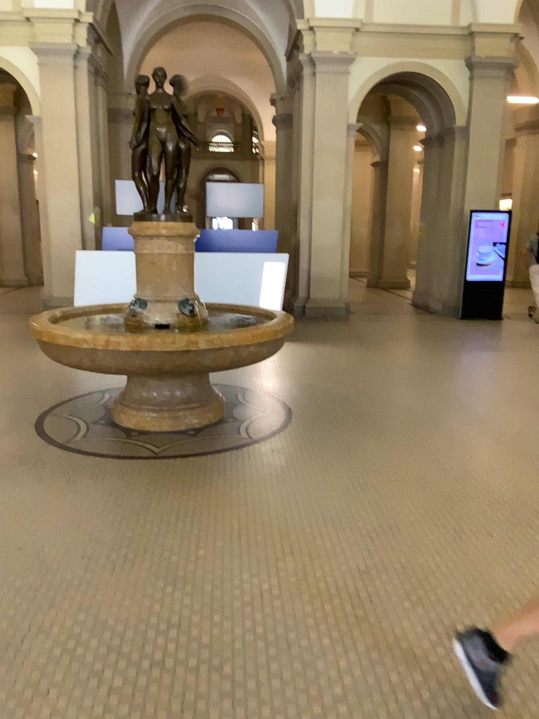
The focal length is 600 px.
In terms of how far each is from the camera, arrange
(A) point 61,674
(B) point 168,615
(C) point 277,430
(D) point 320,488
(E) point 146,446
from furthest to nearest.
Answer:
(C) point 277,430, (E) point 146,446, (D) point 320,488, (B) point 168,615, (A) point 61,674

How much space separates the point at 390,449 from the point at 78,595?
7.59ft

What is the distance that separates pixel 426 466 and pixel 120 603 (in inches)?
84.3

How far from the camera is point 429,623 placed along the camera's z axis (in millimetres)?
2256

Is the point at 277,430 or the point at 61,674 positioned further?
the point at 277,430

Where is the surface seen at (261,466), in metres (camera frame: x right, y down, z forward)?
(-0.06, 0.68, 3.77)

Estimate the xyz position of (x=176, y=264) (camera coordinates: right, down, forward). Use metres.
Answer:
(-0.69, -0.69, 4.41)

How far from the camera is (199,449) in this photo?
4.01m

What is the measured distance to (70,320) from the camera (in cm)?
465

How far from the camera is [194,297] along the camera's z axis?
15.2 feet

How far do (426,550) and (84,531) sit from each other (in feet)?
5.38

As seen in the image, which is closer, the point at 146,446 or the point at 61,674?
the point at 61,674

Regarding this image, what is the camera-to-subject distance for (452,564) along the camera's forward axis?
2.66m

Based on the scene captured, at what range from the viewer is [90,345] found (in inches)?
154

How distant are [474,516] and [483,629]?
0.97m

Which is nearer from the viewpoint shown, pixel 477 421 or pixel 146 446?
pixel 146 446

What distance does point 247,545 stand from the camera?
2805 millimetres

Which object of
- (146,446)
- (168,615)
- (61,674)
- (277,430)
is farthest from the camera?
(277,430)

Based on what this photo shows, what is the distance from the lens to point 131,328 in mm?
4398

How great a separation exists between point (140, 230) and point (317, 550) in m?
2.62

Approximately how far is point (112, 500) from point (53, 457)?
808 mm

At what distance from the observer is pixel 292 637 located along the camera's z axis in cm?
217

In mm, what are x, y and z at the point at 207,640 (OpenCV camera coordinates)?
(-226, 1015, 2148)
